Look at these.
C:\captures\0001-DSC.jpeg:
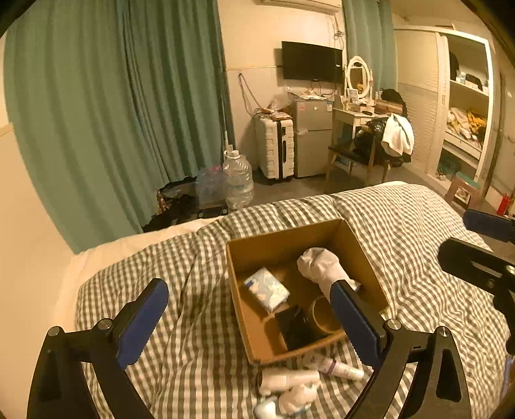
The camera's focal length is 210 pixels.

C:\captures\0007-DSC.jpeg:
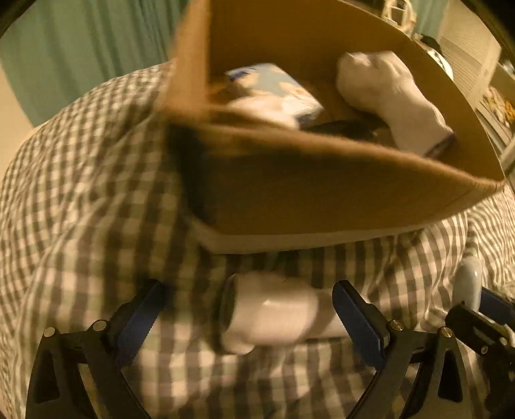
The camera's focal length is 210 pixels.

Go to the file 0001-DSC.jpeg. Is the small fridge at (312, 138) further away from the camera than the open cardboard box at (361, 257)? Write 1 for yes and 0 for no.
1
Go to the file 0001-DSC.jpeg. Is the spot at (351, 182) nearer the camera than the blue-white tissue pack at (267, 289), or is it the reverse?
The blue-white tissue pack at (267, 289)
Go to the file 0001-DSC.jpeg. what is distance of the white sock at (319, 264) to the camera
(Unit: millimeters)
340 mm
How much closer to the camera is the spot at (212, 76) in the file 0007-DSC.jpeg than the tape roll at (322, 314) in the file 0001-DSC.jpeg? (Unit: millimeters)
142 mm
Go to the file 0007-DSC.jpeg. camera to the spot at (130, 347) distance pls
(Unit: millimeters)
59 mm
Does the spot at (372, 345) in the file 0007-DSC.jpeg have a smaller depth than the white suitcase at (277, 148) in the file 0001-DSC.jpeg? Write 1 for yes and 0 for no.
1
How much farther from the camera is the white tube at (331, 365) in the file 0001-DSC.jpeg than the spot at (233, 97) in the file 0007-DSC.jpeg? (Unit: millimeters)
101 mm
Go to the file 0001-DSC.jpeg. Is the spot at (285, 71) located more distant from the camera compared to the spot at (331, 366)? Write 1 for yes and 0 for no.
1
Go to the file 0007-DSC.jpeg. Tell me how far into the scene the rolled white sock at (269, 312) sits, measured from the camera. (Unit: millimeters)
92 mm
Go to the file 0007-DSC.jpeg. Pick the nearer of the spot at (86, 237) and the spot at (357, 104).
The spot at (86, 237)
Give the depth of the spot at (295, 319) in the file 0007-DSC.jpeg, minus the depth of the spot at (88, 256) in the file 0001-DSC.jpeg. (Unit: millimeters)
-471 mm
